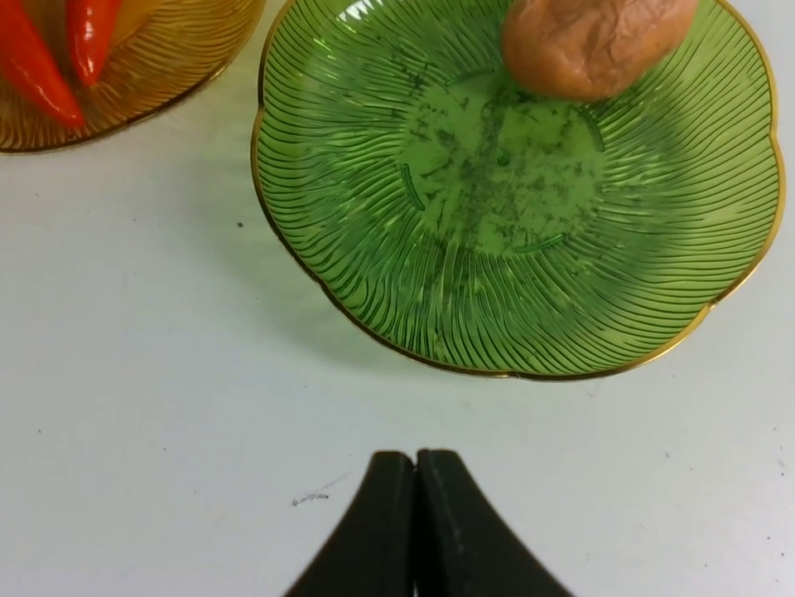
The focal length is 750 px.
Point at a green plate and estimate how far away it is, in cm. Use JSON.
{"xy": [424, 273], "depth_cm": 37.1}
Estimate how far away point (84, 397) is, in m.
0.357
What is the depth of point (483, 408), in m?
0.358
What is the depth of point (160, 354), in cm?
36.3
